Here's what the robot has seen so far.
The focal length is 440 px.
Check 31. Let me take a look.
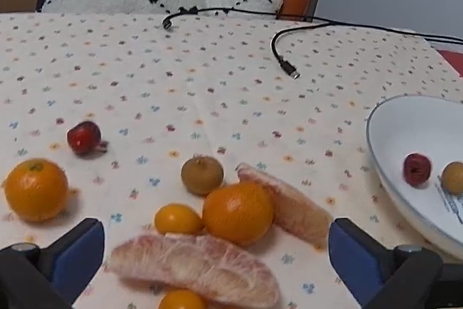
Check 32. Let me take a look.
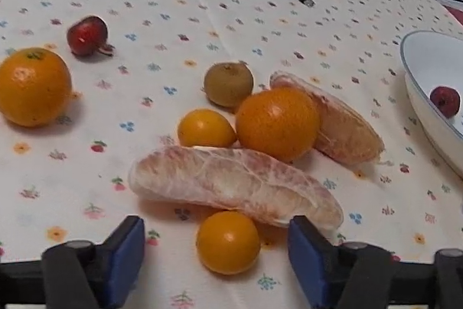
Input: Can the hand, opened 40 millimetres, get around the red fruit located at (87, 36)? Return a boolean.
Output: true
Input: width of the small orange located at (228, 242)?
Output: roughly 26 millimetres
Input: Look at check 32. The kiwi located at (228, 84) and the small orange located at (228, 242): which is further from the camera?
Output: the kiwi
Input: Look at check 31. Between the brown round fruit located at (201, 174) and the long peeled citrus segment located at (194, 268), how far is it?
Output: roughly 78 millimetres
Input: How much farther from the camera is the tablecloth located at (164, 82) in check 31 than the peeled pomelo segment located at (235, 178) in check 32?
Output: 231 millimetres
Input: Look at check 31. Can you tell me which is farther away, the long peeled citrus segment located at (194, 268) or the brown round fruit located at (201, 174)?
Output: the brown round fruit
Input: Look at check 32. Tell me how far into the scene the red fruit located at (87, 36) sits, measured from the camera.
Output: roughly 245 millimetres
